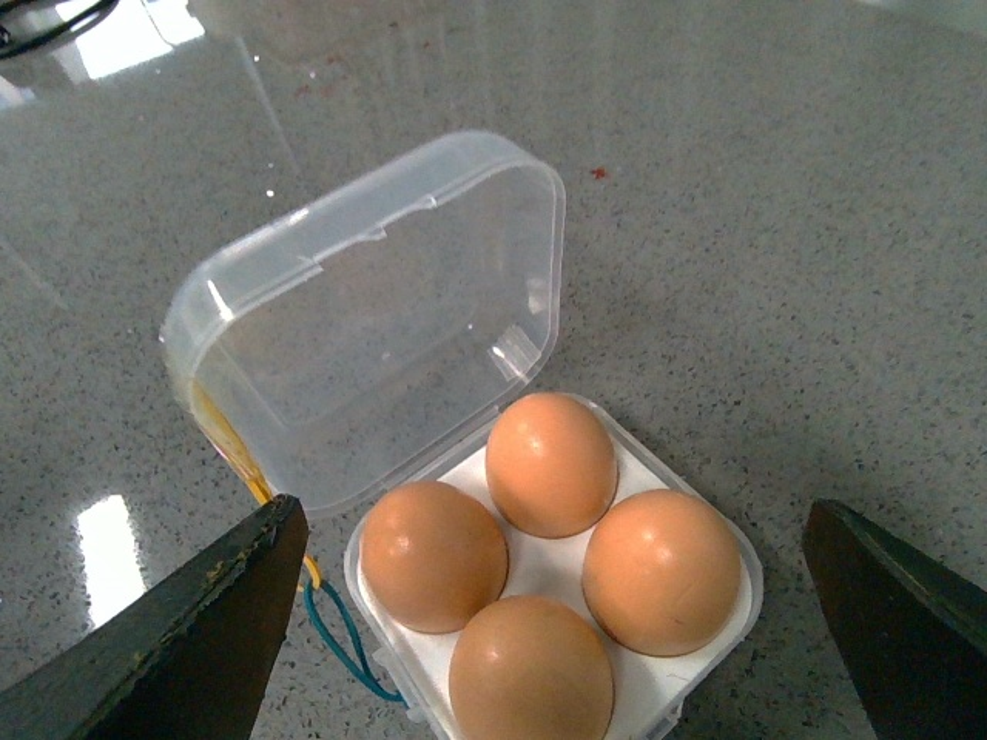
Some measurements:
[request] Give your best guess for how wide the topmost egg at (x=549, y=447) is. Use metres. Return JSON.
[reply] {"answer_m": 0.039}
